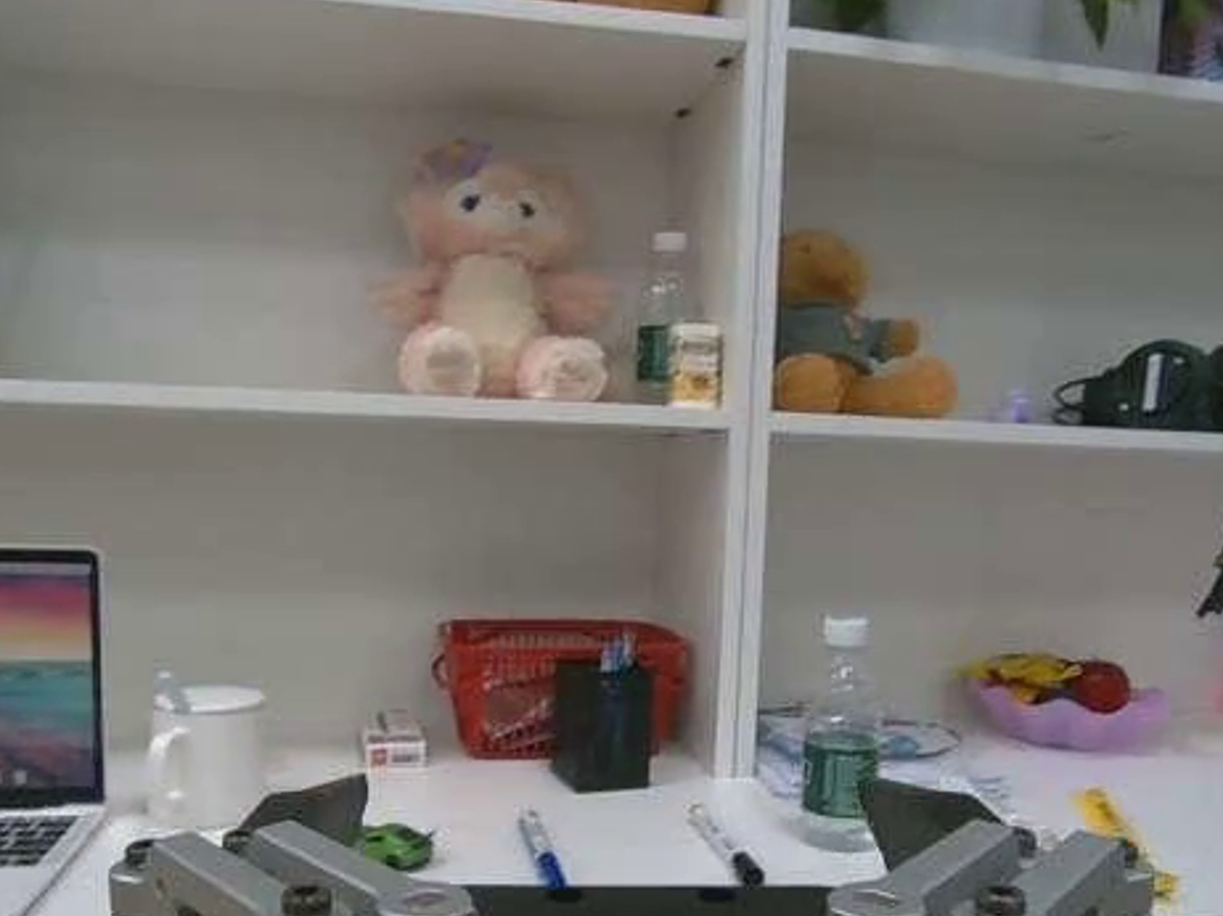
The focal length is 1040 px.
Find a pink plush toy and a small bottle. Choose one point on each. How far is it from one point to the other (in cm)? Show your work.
Pink plush toy: at (491, 311), depth: about 99.8 cm
Small bottle: at (845, 716), depth: about 78.3 cm
Gap in the image plane: about 45.7 cm
Depth gap = 99.8 - 78.3 = 21.5 cm
Straight-line distance = sqrt(gap in the image plane^2 + depth gap^2) = sqrt(45.7^2 + 21.5^2) = 50.5 cm
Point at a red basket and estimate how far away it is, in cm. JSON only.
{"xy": [498, 663], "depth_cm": 99.3}
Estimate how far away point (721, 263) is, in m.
0.983
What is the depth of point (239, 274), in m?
1.092
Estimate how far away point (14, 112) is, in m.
1.041
